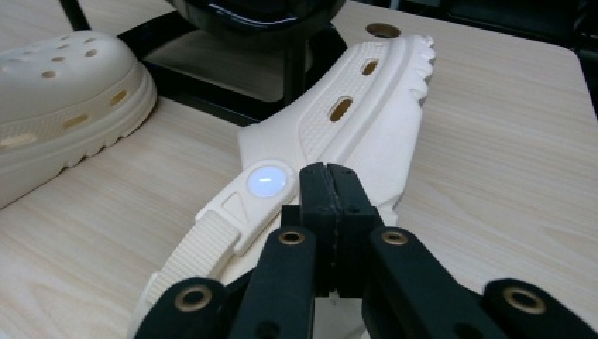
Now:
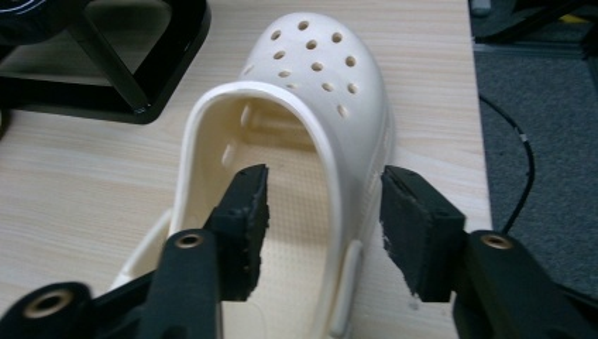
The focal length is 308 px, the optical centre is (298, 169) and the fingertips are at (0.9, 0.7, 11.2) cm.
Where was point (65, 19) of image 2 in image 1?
[289, 42]
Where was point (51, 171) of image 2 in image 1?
[195, 163]
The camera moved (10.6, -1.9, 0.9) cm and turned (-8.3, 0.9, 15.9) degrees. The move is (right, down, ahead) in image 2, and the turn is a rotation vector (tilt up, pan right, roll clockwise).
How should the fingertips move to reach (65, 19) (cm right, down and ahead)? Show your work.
In image 1: (289, 42)
Lens distortion: small
With the camera's turn undone = (289, 42) rotated by (8.3, -0.9, -15.9) degrees = (240, -5)
Disparity in x = 240 − 65 = 175 px
Pixels from centre = 240 − 298 = -58 px
Depth = (focal length × move right − pixels from centre × move ahead) / disparity = (308 × 10.6 − (-58) × 0.9) / 175 = (3264.8 − (-52.2)) / 175 = 3317 / 175 = 19.0 cm
Right of the camera ≈ -14.6 cm
Down from the camera ≈ -9.3 cm
From the fingertips = (right, down, depth) − fingertips = (-14.6, -9.3, 19.0) − (0.9, 0.7, 11.2) = (-15.5, -10.0, 7.8) cm
Would closing now pinch that exact spot? no
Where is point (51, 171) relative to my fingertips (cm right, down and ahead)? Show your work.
In image 1: (195, 163)
Lens distortion: small
With the camera's turn undone = (195, 163) rotated by (8.3, -0.9, -15.9) degrees = (185, 148)
Disparity in x = 185 − 51 = 134 px
Pixels from centre = 185 − 298 = -113 px
Depth = (focal length × move right − pixels from centre × move ahead) / disparity = (308 × 10.6 − (-113) × 0.9) / 134 = (3264.8 − (-101.7)) / 134 = 3366.5 / 134 = 25.1 cm
Right of the camera ≈ -20.4 cm
Down from the camera ≈ 0.2 cm
From the fingertips = (right, down, depth) − fingertips = (-20.4, 0.2, 25.1) − (0.9, 0.7, 11.2) = (-21.3, -0.5, 13.9) cm
Would closing now pinch that exact spot? no
